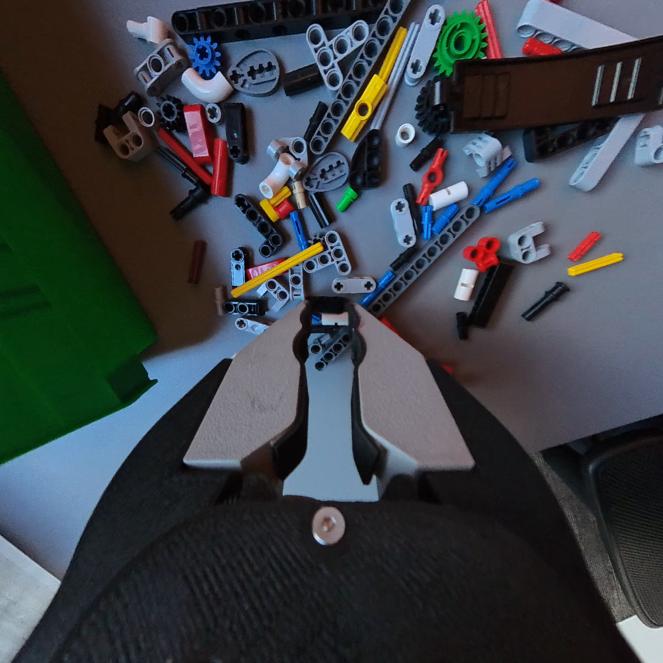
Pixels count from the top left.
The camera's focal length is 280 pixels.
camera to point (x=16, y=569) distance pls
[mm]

Close to 1529 mm.

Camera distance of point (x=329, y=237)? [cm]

Approximately 14.6 cm.

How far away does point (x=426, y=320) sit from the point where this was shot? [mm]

Looks like 162 mm.

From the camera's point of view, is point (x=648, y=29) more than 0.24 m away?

No

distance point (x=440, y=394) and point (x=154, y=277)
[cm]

About 16.4 cm.

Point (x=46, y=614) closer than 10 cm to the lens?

Yes

